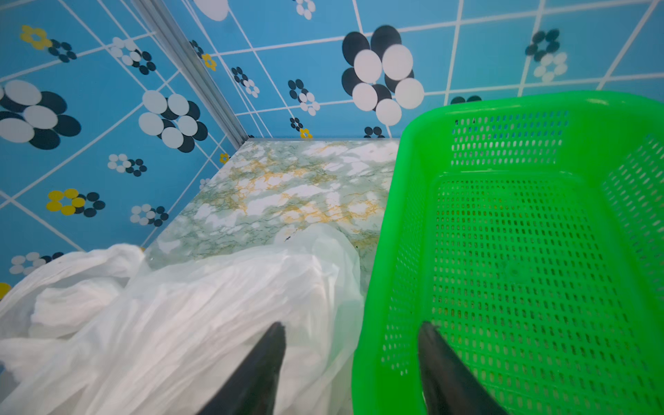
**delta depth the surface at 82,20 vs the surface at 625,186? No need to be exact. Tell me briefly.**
Depth difference is 170 mm.

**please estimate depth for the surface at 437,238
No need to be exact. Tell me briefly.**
The depth is 311 mm.

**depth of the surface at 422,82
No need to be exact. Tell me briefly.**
Roughly 418 mm from the viewpoint.

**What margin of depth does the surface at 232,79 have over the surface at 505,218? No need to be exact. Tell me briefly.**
The surface at 232,79 sits 274 mm further back.

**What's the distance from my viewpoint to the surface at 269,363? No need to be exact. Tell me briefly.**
Maybe 67 mm.

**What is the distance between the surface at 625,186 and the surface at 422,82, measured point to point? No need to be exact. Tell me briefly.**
They're about 302 mm apart.

